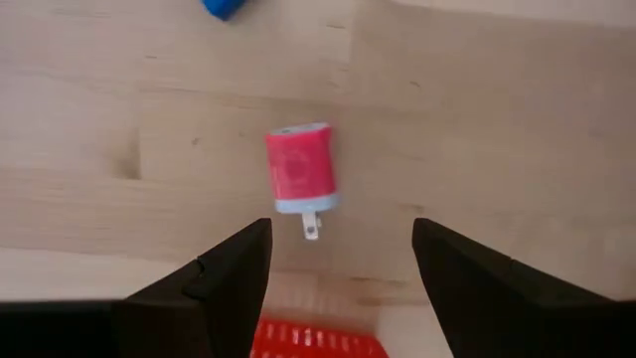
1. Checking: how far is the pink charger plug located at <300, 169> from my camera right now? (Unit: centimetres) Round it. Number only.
14
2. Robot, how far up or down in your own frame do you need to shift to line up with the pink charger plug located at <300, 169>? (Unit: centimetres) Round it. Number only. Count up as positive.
1
